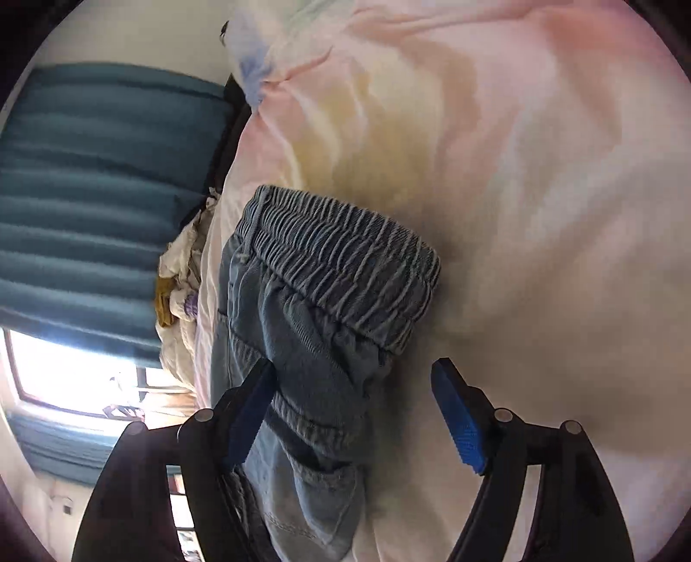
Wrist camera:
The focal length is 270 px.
- Find the distance between the spot at pixel x=167, y=447 and the camera. Reply in plain English.
- 5.7 centimeters.
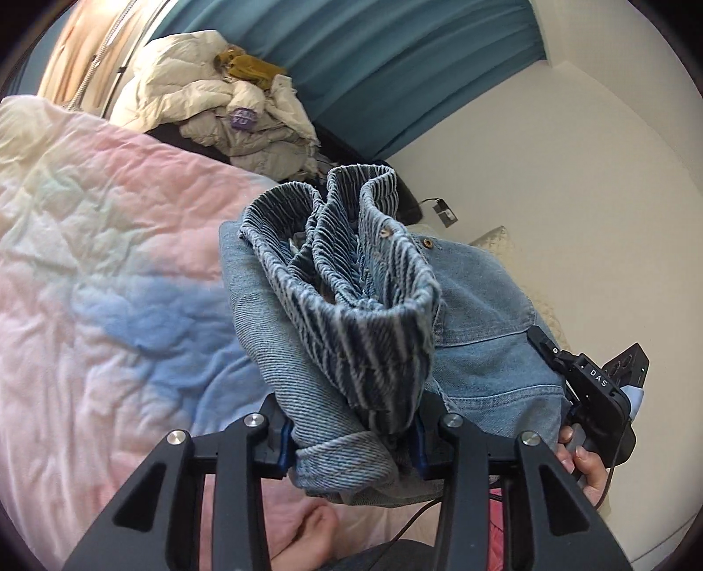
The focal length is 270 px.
- Find the distance between the spot at pixel x=159, y=185 and the camera. Reply in plain English.
- 31.1 centimeters.
